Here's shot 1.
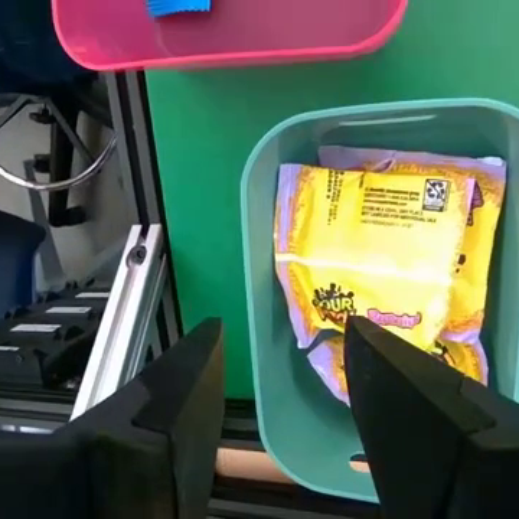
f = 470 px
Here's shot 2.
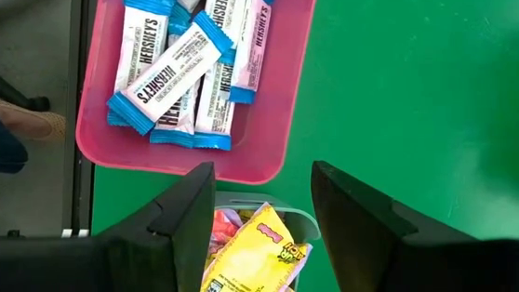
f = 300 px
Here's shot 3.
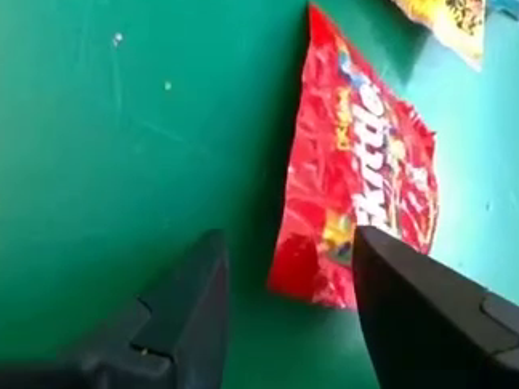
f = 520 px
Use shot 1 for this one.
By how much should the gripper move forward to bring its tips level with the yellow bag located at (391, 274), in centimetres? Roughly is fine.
About 8 centimetres
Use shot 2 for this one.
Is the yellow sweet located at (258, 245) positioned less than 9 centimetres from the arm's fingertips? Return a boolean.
False
